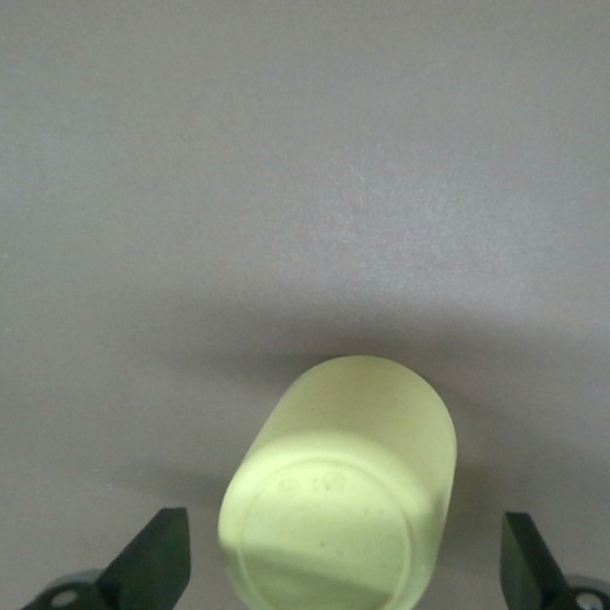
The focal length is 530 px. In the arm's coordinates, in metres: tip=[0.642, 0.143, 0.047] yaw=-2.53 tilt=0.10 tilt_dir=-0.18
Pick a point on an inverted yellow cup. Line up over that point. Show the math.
Inverted yellow cup: pixel (342, 517)
Where the gripper would land: (350, 525)
Error right in the image ≈ 0.003 m
Error up in the image ≈ 0.016 m
Image right, in the arm's axes = (cos(yaw), sin(yaw)) = (cos(-2.53), sin(-2.53)) = (-0.819, -0.574)
Image up, in the arm's axes = (-sin(yaw), cos(yaw)) = (0.574, -0.819)
Move = error right * image right + error up * image up = 0.003 * (-0.819, -0.574) + 0.016 * (0.574, -0.819) = (0.007, -0.015) m
Goal = tip + move = (0.642, 0.143) + (0.007, -0.015) = (0.649, 0.128) m
Length of the move = sqrt(0.007^2 + (-0.015)^2) = 0.017 m
Lined up already (within 0.02 m)? 0.017 < 0.02, so yes
